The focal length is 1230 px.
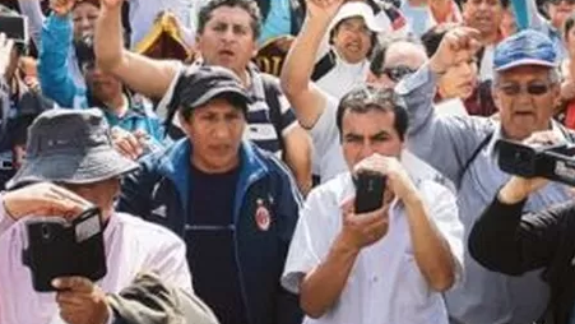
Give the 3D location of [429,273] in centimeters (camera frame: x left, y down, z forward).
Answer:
(-41, 32, 354)

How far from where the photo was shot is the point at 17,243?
3281mm

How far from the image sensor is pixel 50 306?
3.25 metres

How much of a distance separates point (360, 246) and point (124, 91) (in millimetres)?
2043

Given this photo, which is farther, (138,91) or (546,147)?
(138,91)

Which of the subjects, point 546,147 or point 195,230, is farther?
point 195,230

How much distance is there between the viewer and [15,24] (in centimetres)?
466

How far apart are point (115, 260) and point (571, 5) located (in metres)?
4.28

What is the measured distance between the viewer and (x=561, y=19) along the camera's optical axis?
6.90 m

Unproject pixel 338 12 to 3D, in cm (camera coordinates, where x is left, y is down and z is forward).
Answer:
(-24, -72, 586)

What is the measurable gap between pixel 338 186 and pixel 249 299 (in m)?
0.47

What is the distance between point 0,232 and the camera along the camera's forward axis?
3.14 m

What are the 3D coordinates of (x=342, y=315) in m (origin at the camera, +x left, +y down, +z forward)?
(-0.16, 0.45, 3.63)

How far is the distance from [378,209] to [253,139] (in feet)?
4.28

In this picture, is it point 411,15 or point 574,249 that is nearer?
point 574,249

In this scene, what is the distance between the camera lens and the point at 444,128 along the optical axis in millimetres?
4319

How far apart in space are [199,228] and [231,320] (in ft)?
1.02

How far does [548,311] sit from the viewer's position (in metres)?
3.65

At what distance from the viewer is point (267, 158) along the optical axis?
4.01 m

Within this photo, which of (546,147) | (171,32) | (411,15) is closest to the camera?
(546,147)

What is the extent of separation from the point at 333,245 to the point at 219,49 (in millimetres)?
1651

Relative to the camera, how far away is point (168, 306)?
310 centimetres

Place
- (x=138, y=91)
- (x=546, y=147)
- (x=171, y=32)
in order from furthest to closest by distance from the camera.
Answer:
(x=171, y=32) > (x=138, y=91) > (x=546, y=147)
